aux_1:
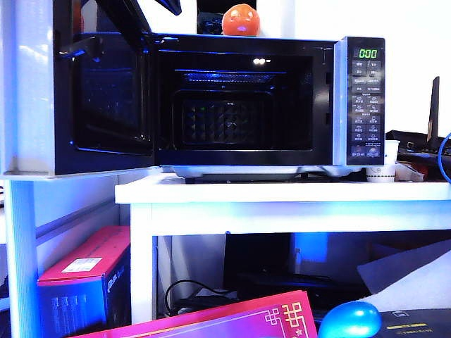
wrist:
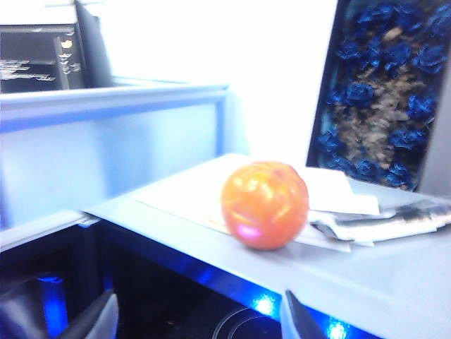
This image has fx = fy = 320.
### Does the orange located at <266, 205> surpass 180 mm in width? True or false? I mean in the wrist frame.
False

